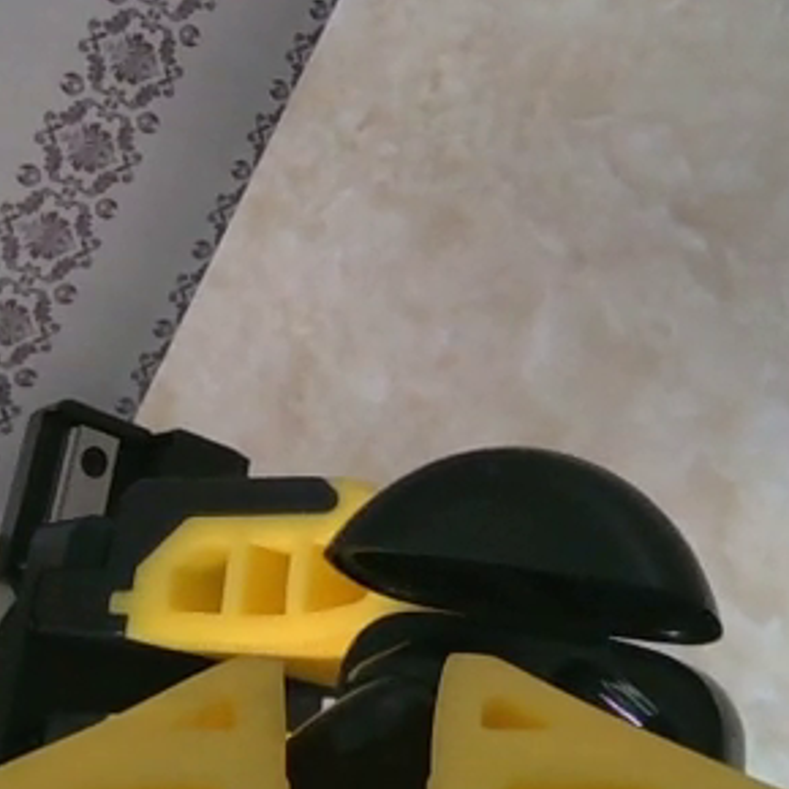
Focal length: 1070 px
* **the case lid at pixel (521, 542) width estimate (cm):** 2
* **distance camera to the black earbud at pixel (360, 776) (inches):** 4
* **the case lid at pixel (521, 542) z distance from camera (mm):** 118
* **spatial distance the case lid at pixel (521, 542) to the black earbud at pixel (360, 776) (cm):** 4
